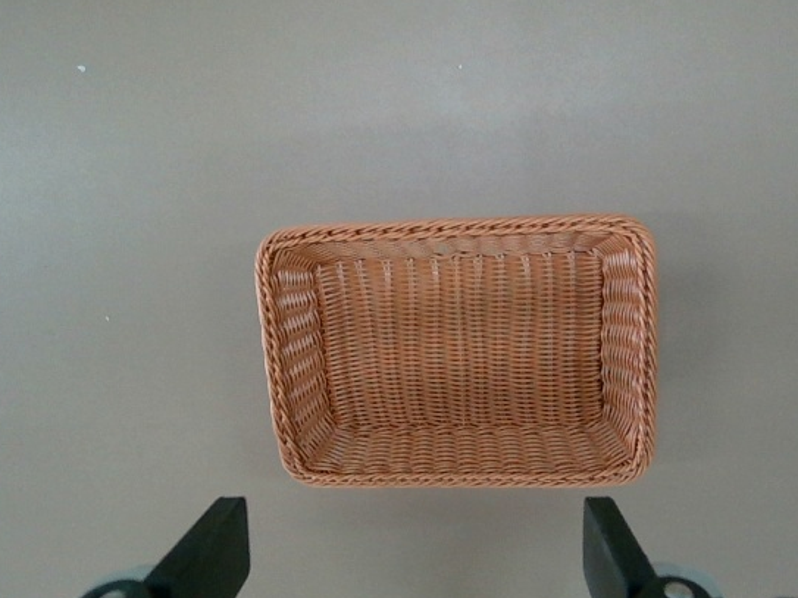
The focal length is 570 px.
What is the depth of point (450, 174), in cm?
52.6
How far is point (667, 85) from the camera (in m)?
0.497
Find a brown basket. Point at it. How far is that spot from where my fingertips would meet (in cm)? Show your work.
Where the fingertips would meet: pixel (417, 509), depth ≈ 16.4 cm
Brown basket: pixel (446, 353), depth ≈ 55.6 cm
Ahead = object depth - fingertip depth = 55.6 - 16.4 = 39.2 cm
Right of the fingertips ≈ 0.4 cm
Down from the fingertips ≈ -0.5 cm
Distance = √(ahead² + right² + down²) = √(39.2² + 0.4² + (-0.5)²) = 39.2 cm
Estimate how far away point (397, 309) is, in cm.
55.2
